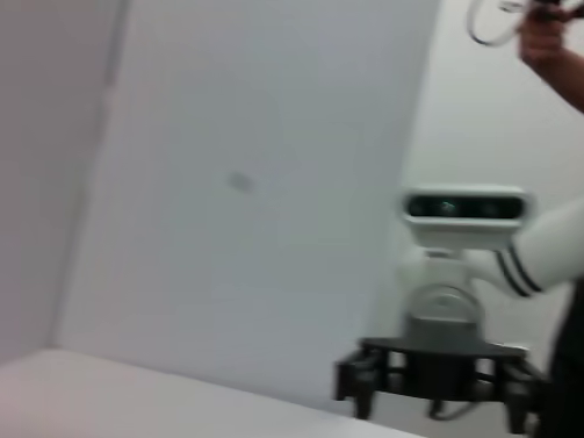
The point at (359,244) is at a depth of 34.9 inches.
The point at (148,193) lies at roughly 36.5 inches from the camera.
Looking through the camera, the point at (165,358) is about 36.2 inches away.
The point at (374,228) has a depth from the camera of 34.8 inches.
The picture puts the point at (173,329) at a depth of 36.2 inches.
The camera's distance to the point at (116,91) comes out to 36.9 inches.
